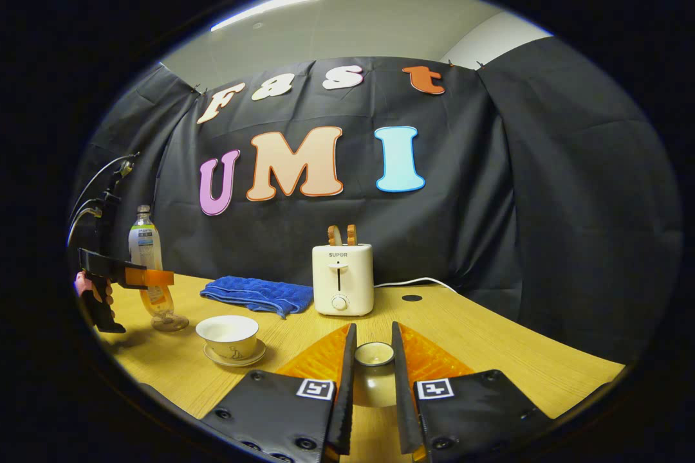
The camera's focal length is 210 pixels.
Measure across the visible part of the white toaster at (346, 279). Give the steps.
Physical size ≈ 13.5 cm
Endpoints: (312, 281), (372, 279)
Size in the image = sqrt((372 - 312)^2 + (281 - 279)^2) = 60 px
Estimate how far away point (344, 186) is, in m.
0.752
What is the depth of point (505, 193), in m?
0.661
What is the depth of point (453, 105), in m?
0.732
